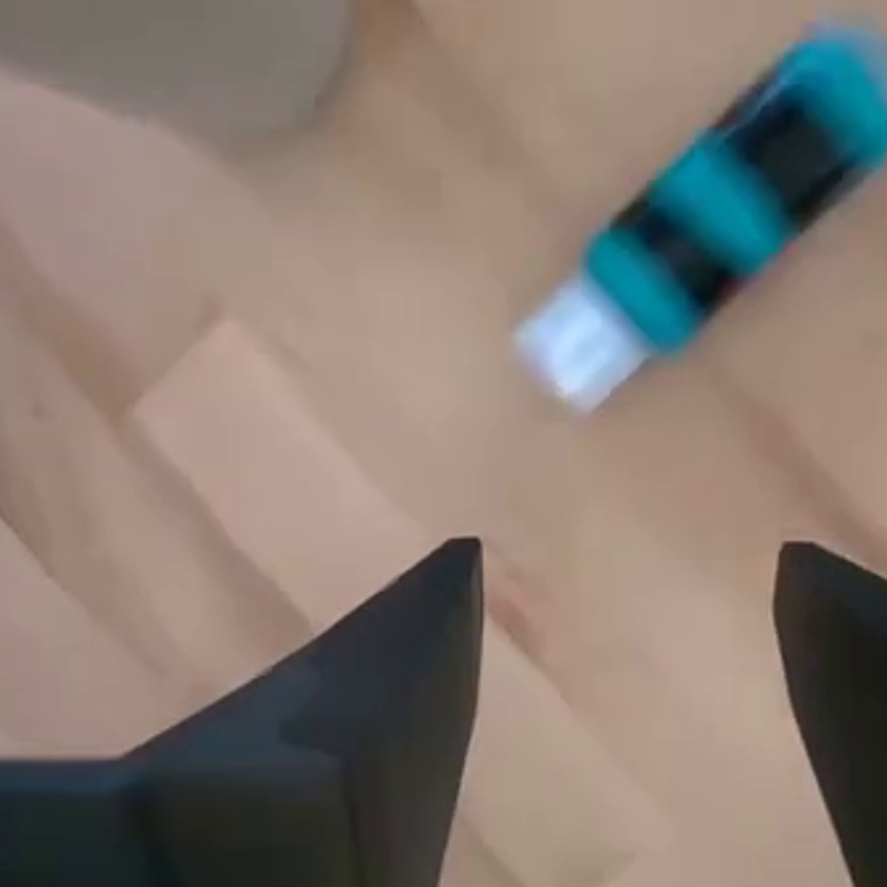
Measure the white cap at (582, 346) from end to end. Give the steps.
True size: about 2.6 cm
Opposite edges: (543, 306), (619, 383)
Apparent size = sqrt((619 - 543)^2 + (383 - 306)^2) = 108 px
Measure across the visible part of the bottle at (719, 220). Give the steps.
True size: about 3.1 cm
Opposite edges: (670, 168), (763, 266)
Apparent size = sqrt((763 - 670)^2 + (266 - 168)^2) = 135 px
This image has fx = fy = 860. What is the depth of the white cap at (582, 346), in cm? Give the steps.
Distance = focal length * true size / apparent size = 860 * 2.6 / 108 = 20.7 cm
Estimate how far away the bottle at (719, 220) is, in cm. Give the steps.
Distance = focal length * true size / apparent size = 860 * 3.1 / 135 = 19.7 cm
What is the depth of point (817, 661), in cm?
9.3
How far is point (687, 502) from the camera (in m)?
0.228
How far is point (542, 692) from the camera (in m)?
0.237
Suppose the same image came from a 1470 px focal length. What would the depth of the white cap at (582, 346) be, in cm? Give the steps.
Distance = focal length * true size / apparent size = 1470 * 2.6 / 108 = 35.4 cm
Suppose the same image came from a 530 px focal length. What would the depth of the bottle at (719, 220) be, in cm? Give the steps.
Distance = focal length * true size / apparent size = 530 * 3.1 / 135 = 12.2 cm
